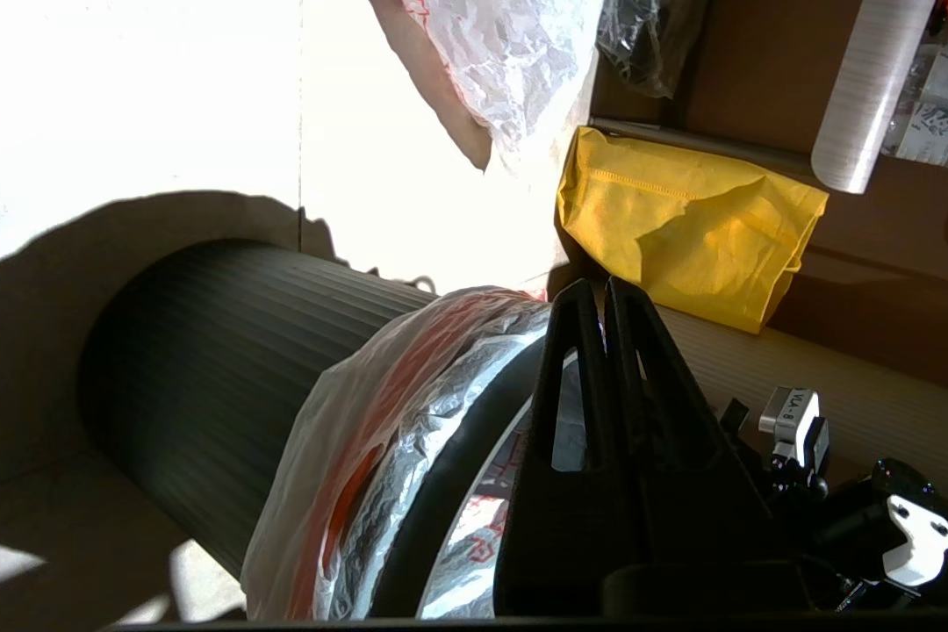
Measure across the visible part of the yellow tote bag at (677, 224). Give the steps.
True size ≈ 34.3 cm
Opposite edges: (559, 184), (799, 266)
Apparent size = √((799 − 559)² + (266 − 184)²) = 254 px
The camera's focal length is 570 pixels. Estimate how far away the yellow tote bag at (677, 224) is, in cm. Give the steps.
Depth = focal length × true size ÷ apparent size = 570 × 34.3 ÷ 254 = 77.0 cm
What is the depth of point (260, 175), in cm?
42.4
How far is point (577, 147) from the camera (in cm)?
78.8
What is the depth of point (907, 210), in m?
0.881
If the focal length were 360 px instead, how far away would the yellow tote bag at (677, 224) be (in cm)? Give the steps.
Depth = focal length × true size ÷ apparent size = 360 × 34.3 ÷ 254 = 48.6 cm
